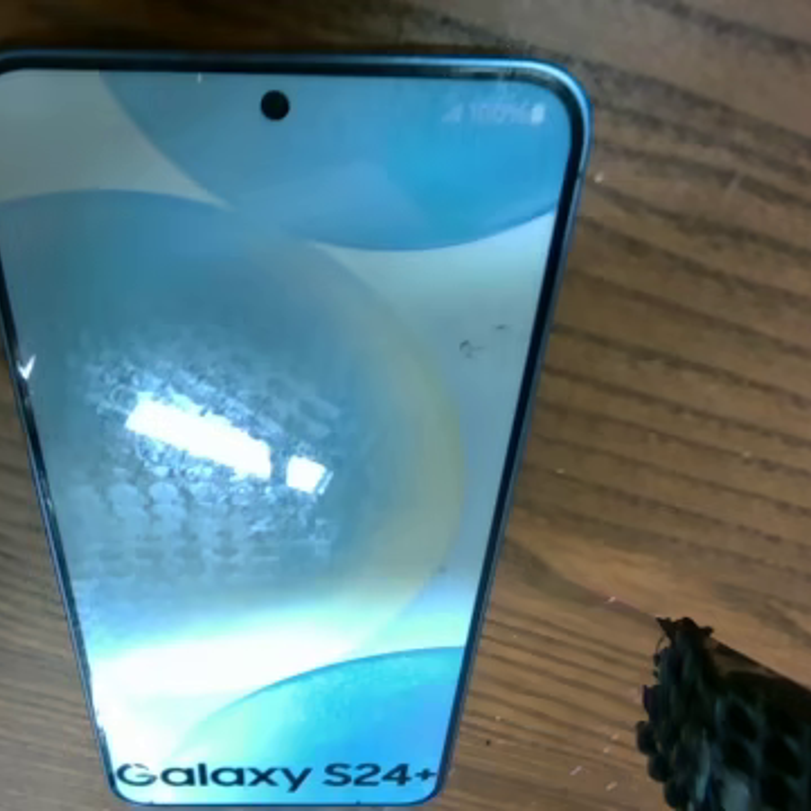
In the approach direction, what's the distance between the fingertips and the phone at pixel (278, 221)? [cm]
Still 2.3 centimeters.
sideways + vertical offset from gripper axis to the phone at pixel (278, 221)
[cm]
Move the gripper 0.4 centimeters left and 5.2 centimeters up.
